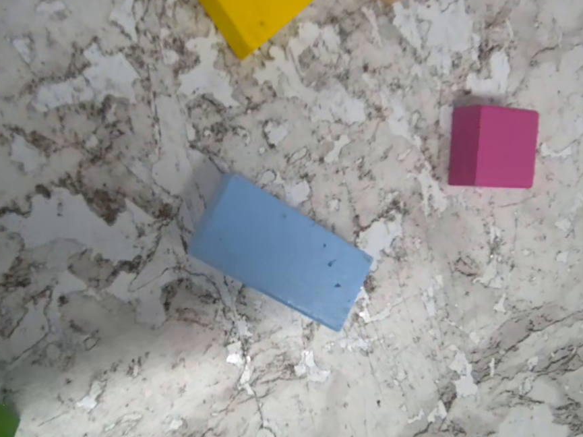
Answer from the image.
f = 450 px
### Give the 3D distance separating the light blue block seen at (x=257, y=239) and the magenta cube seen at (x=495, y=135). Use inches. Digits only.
4.1

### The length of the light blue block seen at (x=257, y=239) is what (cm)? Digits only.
6.2

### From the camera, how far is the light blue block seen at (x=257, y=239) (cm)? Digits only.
15.3

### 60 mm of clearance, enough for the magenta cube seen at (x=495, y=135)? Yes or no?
Yes.

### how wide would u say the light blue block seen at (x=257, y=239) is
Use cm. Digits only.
2.8

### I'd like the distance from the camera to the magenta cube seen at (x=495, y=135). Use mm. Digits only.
178

